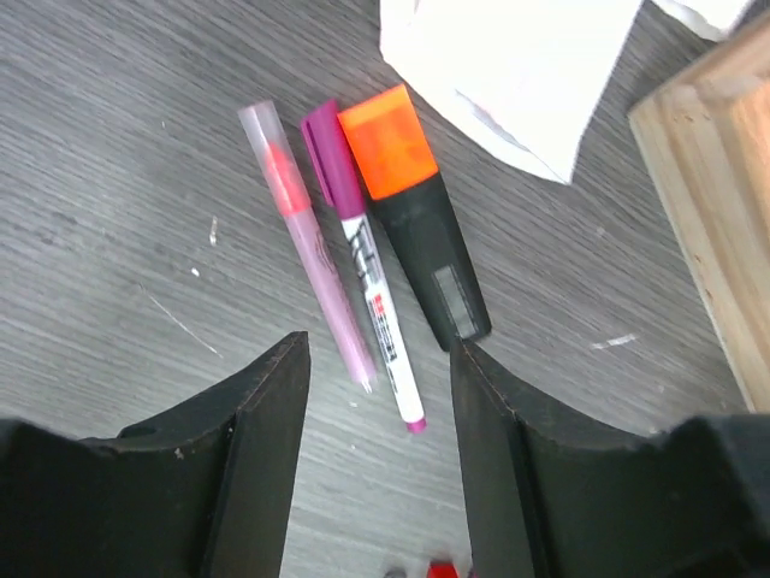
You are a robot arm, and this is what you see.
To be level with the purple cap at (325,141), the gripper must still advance 6.3 centimeters.
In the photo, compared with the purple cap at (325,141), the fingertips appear lower.
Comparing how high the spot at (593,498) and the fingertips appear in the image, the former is lower.
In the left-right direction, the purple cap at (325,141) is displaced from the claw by 1.9 centimeters to the left.
